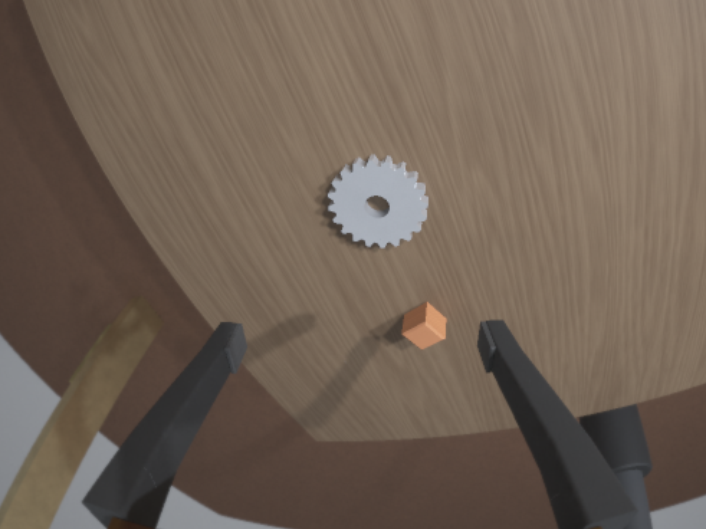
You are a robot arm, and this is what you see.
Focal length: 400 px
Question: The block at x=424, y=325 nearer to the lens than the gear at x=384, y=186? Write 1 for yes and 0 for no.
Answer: 0

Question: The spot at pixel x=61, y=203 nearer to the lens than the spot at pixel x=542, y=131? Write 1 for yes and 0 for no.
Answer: 0

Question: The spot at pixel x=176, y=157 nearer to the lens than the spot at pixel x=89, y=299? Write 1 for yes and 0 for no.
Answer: 1

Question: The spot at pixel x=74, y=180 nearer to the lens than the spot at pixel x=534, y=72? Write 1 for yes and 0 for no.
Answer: 0

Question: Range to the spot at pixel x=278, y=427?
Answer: 227.0 centimeters

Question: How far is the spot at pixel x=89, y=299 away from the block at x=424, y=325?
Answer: 224.6 centimeters

